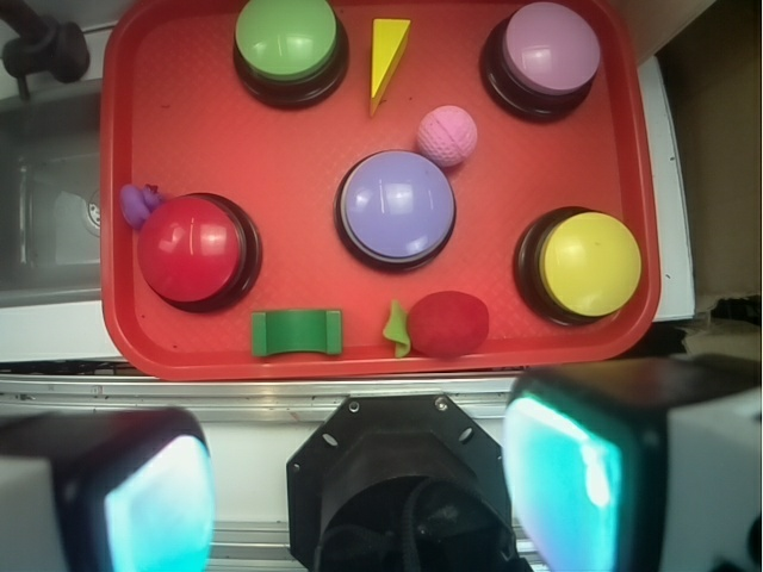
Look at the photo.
Quick check: width of the ball located at (x=448, y=128), in mm? Number only.
40
How far does the ball located at (x=448, y=128) lie from the point of view of this shot, in mm? Number only.
262
